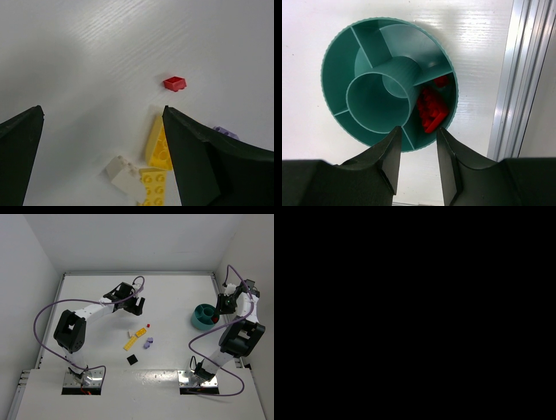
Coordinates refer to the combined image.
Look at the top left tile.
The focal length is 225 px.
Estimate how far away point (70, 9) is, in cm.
23.2
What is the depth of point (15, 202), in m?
0.108
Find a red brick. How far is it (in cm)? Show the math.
Location: (174, 83)
Edge pixels: (164, 87), (185, 80)
Span in the image = √((185 − 164)² + (87 − 80)²) = 22 px
Real span ≈ 2.6 cm
Depth = focal length × real span / span in the image = 225 × 2.6 / 22 = 26.6 cm
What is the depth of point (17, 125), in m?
0.110
